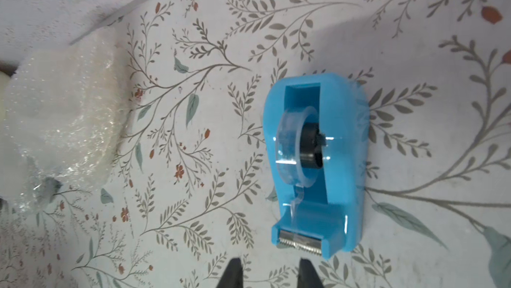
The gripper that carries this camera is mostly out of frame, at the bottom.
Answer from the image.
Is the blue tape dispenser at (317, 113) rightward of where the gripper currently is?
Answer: yes
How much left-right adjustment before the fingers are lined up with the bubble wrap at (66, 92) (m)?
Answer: left: 0.219 metres
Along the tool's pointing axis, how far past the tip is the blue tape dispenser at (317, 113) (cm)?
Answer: ~6.6 centimetres
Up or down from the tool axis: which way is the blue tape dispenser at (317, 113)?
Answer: up
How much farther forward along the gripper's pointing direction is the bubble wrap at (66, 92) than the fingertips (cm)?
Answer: ~18.8 centimetres
